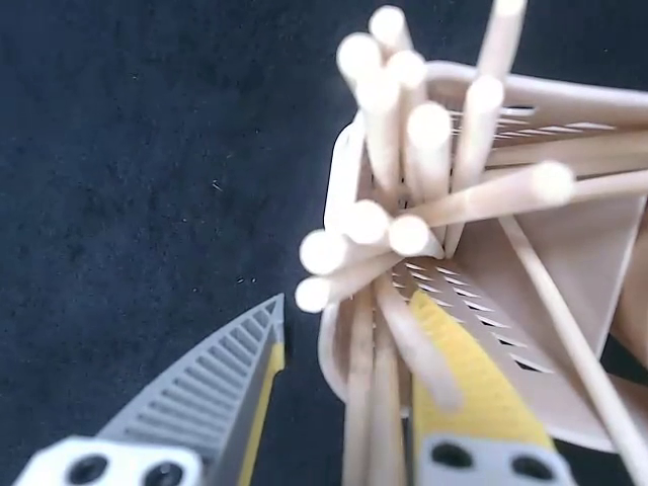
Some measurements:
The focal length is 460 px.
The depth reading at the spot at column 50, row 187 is 25 cm.
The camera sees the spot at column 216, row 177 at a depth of 25 cm.
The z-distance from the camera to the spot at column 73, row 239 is 26 cm.
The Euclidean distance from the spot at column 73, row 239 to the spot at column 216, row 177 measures 9 cm.
